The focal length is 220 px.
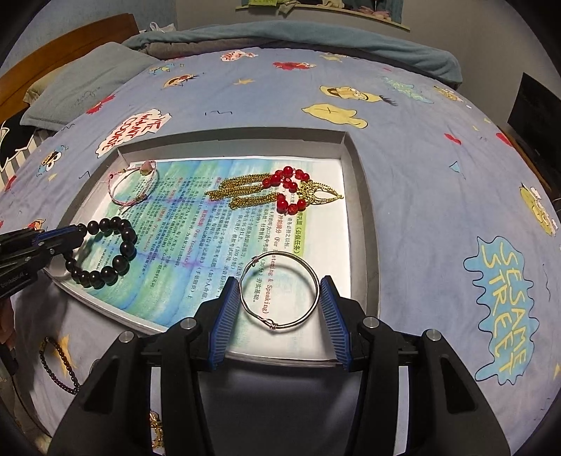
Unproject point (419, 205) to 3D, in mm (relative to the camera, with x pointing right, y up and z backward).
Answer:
(137, 23, -175)

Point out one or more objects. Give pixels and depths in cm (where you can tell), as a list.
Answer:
- pink cord bracelet (131,186)
- dark bead string (58,364)
- black bead bracelet (115,259)
- silver wire bangle (280,291)
- shallow grey tray (364,217): 13.6 cm

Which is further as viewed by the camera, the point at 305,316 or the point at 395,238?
the point at 395,238

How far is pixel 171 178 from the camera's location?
212 millimetres

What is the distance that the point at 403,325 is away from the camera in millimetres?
115

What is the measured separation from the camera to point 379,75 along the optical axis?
0.482m

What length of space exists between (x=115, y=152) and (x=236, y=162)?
0.179m

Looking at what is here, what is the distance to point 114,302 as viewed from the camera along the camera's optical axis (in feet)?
0.428

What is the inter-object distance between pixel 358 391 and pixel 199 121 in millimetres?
367

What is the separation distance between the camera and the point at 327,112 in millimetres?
288

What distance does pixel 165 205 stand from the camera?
0.189 m

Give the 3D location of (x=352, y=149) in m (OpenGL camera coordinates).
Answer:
(0.066, 0.070, -0.172)

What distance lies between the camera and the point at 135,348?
5.8 cm

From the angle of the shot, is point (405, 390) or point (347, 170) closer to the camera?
point (405, 390)

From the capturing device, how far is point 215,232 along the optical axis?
167 millimetres

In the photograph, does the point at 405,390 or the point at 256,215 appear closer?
the point at 405,390

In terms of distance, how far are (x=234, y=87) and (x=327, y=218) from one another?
0.394 m

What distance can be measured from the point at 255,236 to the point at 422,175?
0.657 feet
